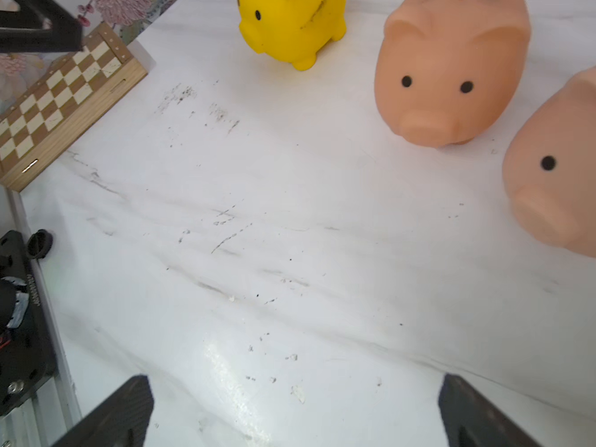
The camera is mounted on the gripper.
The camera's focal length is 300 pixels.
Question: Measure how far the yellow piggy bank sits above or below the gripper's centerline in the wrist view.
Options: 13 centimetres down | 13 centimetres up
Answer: 13 centimetres up

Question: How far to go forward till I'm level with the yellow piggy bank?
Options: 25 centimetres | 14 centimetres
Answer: 25 centimetres

